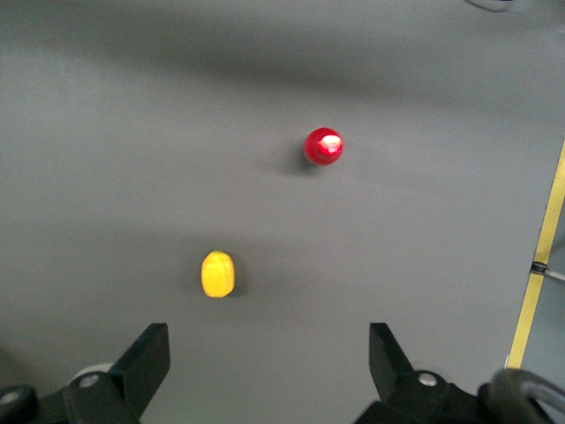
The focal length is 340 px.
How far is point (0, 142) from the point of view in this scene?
564 mm

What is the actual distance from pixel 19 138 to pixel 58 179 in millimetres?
91

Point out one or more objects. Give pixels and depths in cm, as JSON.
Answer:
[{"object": "coke bottle", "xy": [324, 145], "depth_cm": 40.2}]

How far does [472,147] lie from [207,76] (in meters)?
0.45

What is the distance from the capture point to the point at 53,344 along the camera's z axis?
618 millimetres

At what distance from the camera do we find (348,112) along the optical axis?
0.56m

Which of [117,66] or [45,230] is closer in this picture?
[117,66]

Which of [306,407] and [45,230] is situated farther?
[306,407]

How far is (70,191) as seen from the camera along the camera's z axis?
57.6 centimetres

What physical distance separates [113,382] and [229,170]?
1.592 ft

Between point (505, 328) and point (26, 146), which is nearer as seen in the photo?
point (26, 146)

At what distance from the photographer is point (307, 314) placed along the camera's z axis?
1.997ft

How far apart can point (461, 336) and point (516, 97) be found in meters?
0.42

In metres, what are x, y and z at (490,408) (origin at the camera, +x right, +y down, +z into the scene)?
(0.053, 0.051, 0.088)

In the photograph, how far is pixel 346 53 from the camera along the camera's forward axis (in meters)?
0.54

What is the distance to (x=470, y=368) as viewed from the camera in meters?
0.63

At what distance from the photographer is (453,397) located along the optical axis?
92 mm

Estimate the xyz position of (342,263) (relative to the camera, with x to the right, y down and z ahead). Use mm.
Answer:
(98, 89, 594)
